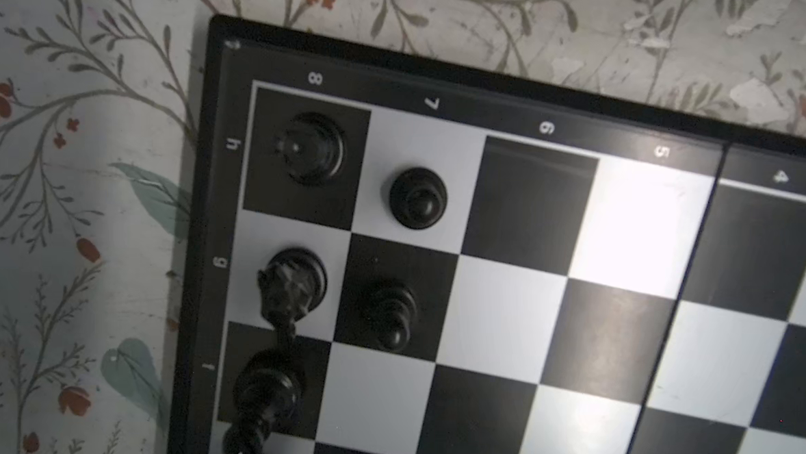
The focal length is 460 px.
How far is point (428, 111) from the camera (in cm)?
12.5
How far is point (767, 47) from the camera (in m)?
0.133
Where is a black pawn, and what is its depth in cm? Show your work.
Position in the image: (417, 197)
Edges: (404, 225), (431, 171)
Span in pixels = √((431 − 404)² + (225 − 171)²) = 60 px
Physical span ≈ 1.5 cm
Distance from the camera = focal length × physical span / span in pixels = 460 × 1.5 / 60 = 11.5 cm
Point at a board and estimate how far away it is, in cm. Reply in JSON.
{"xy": [681, 285], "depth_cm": 13.2}
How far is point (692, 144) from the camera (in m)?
0.124
